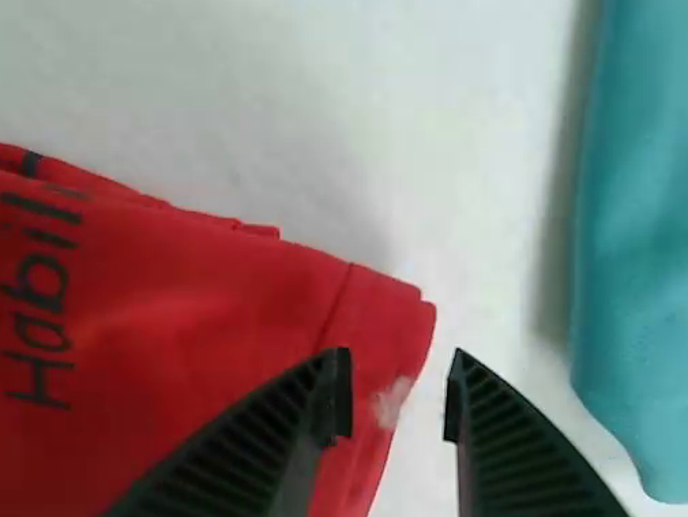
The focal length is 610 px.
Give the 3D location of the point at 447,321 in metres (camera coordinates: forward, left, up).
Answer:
(0.167, -0.028, -0.017)

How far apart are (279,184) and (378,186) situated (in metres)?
0.025

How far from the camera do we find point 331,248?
164 millimetres

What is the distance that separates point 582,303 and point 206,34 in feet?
0.366

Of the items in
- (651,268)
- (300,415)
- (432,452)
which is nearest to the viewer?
(300,415)

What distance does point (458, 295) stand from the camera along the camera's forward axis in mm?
164

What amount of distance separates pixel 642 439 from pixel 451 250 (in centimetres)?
6.6

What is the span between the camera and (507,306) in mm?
164

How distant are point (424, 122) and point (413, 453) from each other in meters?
0.096

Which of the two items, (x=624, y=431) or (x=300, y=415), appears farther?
(x=624, y=431)

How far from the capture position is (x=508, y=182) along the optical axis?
0.507ft

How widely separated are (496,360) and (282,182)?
76 mm

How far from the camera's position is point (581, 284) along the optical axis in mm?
147

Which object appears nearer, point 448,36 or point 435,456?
point 448,36

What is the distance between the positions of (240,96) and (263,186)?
0.022 metres

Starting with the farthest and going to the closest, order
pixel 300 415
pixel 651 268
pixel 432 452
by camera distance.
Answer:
1. pixel 432 452
2. pixel 651 268
3. pixel 300 415

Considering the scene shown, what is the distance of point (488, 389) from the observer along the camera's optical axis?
115mm

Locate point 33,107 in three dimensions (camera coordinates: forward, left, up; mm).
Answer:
(161, 77, 38)

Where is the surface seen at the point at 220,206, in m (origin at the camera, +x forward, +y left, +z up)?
(0.163, 0.032, 0.013)

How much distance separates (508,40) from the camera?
14.5 cm

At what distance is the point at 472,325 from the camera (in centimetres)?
16.7

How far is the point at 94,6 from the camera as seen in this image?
15.3 centimetres

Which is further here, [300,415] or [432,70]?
[432,70]
